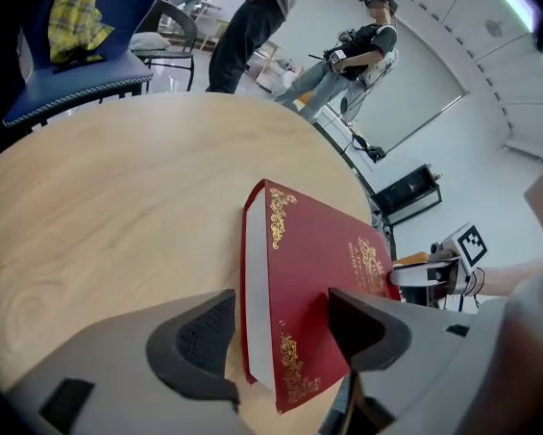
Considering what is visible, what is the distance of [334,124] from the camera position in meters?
2.09

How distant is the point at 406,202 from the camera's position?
5.503 feet

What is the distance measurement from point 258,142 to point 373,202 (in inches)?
78.39

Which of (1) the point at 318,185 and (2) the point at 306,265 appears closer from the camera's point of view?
(2) the point at 306,265

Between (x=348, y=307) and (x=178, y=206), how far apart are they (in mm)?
159

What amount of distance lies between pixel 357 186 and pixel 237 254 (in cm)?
50.5

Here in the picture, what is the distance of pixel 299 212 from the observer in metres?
0.12

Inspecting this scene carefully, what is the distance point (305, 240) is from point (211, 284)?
0.09m

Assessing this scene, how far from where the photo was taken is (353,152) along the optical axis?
213.5cm

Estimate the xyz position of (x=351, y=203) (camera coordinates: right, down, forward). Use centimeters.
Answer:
(21.3, -3.8, 35.5)

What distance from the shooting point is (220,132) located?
0.21 metres

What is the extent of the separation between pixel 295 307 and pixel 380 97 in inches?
117.75

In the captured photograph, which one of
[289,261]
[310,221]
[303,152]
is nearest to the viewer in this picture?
[289,261]

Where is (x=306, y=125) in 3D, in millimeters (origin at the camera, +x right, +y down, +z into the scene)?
(123, -342, 478)

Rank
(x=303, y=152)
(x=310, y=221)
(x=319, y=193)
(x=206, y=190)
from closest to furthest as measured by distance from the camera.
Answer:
(x=310, y=221), (x=206, y=190), (x=319, y=193), (x=303, y=152)

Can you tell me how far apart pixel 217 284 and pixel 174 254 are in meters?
0.04

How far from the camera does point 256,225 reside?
0.356ft

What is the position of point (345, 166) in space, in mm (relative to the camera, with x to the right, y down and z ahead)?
(277, -193, 493)

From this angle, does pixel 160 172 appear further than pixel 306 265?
Yes

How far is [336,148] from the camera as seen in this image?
88.90 inches

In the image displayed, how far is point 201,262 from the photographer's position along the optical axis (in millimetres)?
120

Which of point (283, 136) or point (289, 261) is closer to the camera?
point (289, 261)

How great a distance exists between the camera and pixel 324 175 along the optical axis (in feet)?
1.11
